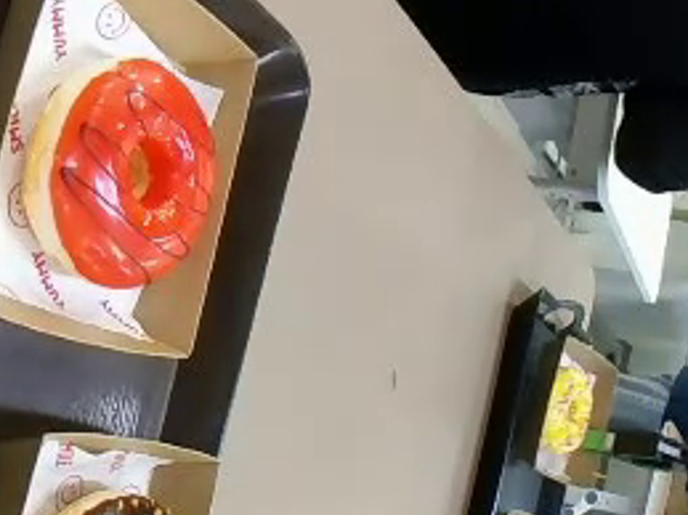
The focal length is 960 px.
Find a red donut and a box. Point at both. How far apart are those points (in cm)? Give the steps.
Red donut: pixel (120, 168), depth ≈ 36.0 cm
Box: pixel (91, 3), depth ≈ 35.7 cm
Difference in the image plane ≈ 7.1 cm
Depth difference = 36.0 − 35.7 = 0.3 cm
Total distance = √(difference in the image plane² + depth difference²) = √(7.1² + 0.3²) = 7.1 cm
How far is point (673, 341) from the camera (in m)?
4.22
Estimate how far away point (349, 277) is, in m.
0.65
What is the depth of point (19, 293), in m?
0.35
